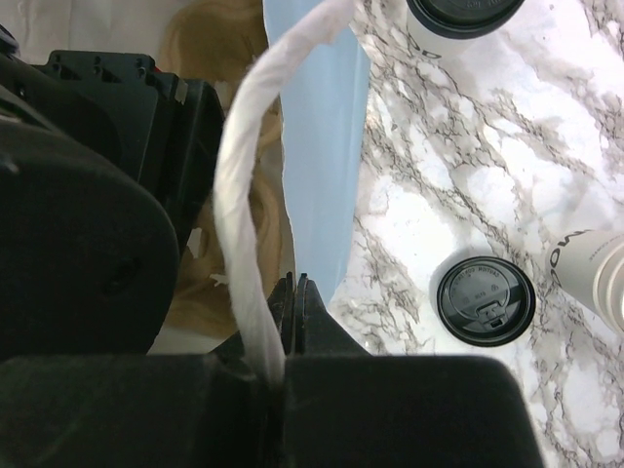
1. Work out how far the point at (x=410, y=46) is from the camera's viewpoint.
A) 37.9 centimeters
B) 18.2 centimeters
A
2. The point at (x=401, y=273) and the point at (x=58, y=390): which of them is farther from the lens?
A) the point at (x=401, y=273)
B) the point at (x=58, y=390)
A
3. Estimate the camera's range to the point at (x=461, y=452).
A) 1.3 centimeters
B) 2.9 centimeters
B
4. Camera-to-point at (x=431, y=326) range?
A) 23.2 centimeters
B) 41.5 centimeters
B
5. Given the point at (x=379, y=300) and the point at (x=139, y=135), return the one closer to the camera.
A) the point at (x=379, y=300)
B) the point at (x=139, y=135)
B
